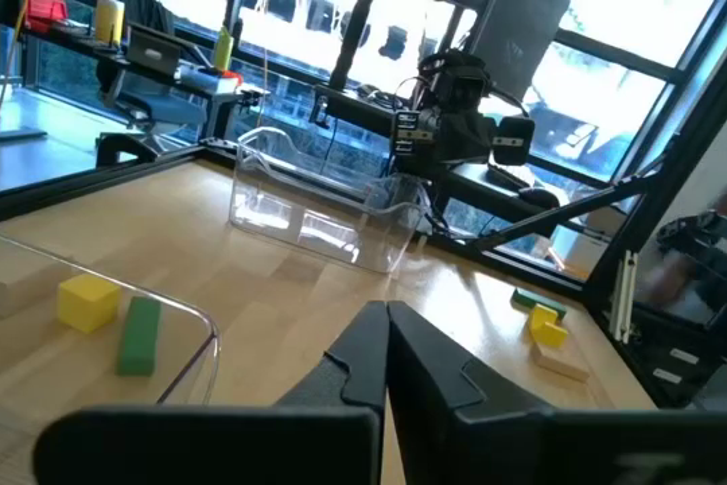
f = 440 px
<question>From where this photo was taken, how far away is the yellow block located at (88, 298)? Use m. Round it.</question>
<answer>about 0.33m</answer>
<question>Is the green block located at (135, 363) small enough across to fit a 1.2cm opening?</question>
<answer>no</answer>
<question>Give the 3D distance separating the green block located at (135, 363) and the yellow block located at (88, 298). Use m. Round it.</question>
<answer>about 0.07m</answer>
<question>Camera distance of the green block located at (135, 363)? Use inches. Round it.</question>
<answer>about 12in</answer>
